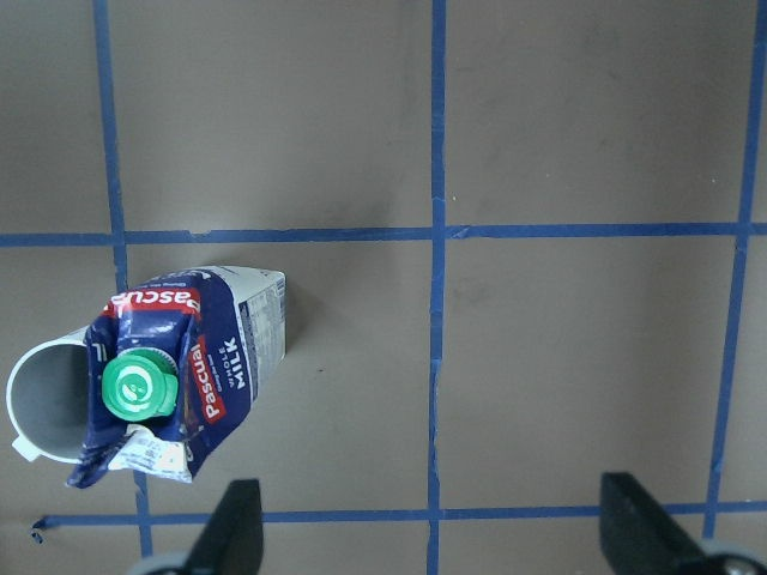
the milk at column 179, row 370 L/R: Left.
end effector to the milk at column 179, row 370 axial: 0.097 m.
